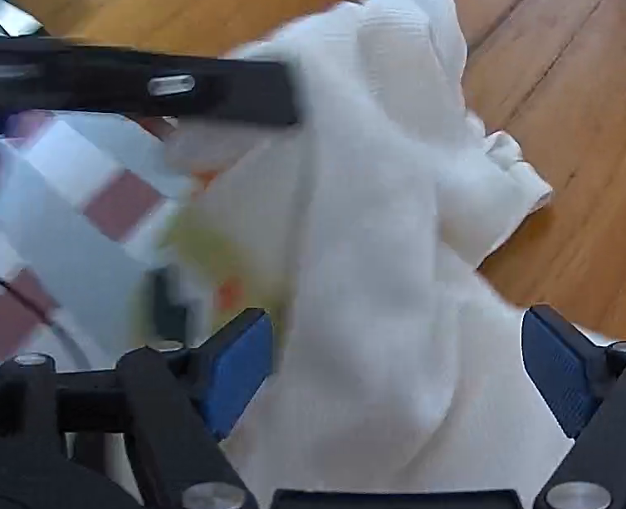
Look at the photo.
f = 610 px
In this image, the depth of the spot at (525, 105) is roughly 16.0 inches.
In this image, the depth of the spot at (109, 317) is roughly 15.8 inches.
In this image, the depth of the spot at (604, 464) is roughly 2.4 inches.
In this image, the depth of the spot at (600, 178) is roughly 13.9 inches.
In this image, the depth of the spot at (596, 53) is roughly 16.6 inches.
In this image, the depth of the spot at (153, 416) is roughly 3.1 inches.
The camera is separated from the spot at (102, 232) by 17.6 inches.
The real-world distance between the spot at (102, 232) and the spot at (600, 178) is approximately 13.9 inches.
